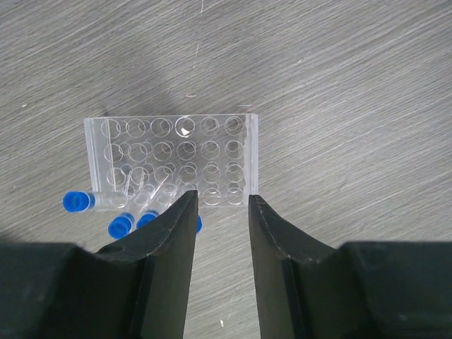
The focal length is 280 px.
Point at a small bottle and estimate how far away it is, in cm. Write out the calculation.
Location: (78, 201)
Opposite edges: (63, 201), (126, 201)
Size in pixels = 126 - 63 = 63 px
Physical size ≈ 3.9 cm
Depth = focal length · physical size / size in pixels = 280 · 3.9 / 63 = 17.3 cm
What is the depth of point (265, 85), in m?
0.241
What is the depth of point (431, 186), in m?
0.267
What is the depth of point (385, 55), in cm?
23.9
